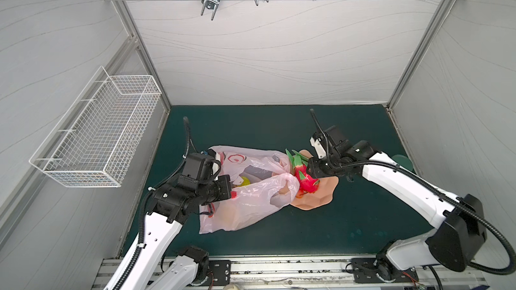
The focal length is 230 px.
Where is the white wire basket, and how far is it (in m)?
(110, 118), 0.759 m
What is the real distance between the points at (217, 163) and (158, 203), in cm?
15.5
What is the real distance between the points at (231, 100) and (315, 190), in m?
0.648
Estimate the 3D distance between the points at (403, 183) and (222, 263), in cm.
60.9
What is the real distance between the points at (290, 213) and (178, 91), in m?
0.813
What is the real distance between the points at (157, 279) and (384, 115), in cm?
117.5
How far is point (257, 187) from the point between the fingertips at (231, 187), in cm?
8.9
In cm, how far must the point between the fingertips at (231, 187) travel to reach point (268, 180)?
12.5
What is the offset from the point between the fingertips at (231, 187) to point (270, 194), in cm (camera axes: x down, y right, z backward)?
1.0, 12.4, 4.1
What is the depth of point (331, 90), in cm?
122.2
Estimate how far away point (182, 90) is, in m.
1.206
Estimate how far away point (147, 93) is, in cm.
74.5
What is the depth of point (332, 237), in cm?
82.3
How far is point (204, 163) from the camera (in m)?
0.557
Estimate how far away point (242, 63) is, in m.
1.094
